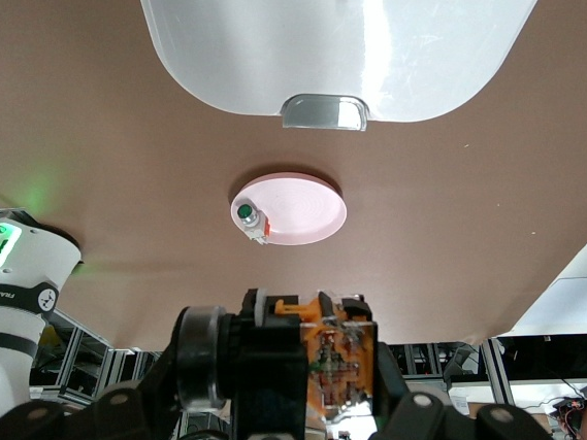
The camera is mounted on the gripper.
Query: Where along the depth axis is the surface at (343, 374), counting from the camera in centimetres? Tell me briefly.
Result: Looks like 13 cm.
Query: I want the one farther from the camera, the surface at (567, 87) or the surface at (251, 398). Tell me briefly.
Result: My answer is the surface at (567, 87).
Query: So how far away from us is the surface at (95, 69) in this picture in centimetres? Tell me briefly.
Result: The surface at (95, 69) sits about 45 cm away.
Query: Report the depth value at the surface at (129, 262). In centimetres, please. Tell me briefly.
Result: The camera is 81 cm from the surface at (129, 262).
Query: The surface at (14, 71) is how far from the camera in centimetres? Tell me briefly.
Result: Its depth is about 45 cm.
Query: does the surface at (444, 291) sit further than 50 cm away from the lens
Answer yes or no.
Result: Yes
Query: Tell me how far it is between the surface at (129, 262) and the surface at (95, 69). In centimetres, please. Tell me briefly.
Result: Close to 46 cm.
